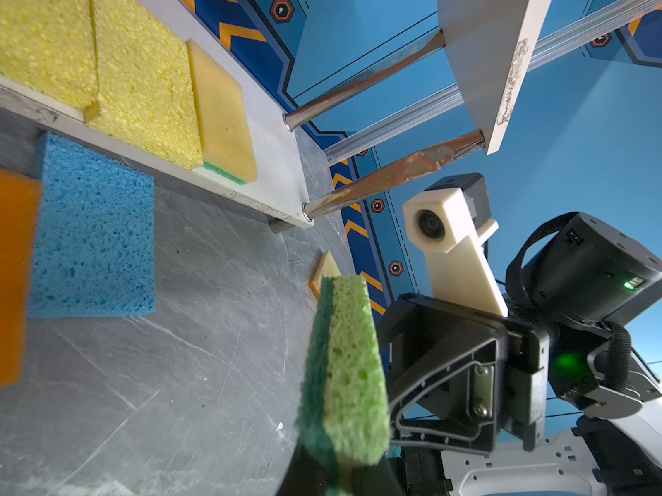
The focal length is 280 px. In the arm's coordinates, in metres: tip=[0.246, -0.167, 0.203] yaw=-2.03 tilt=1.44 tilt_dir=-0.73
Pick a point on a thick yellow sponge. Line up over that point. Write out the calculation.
Thick yellow sponge: pixel (29, 40)
Where the gripper would land: (20, 466)
Offset right in the image ≈ -0.136 m, ignoring height (the point only appears right of the landing spot because of the viewpoint)
Offset up in the image ≈ 0.141 m
Image right, in the arm's axes = (cos(yaw), sin(yaw)) = (cos(-2.03), sin(-2.03)) = (-0.443, -0.896)
Image up, in the arm's axes = (-sin(yaw), cos(yaw)) = (0.896, -0.443)
Move = offset right * image right + offset up * image up = -0.136 * (-0.443, -0.896) + 0.141 * (0.896, -0.443) = (0.187, 0.059) m
New position = tip + move = (0.246, -0.167) + (0.187, 0.059) = (0.433, -0.108) m
Distance to move = sqrt(0.187^2 + 0.059^2) = 0.196 m
Already lined up (within 0.02 m)? 0.196 >= 0.02, so no
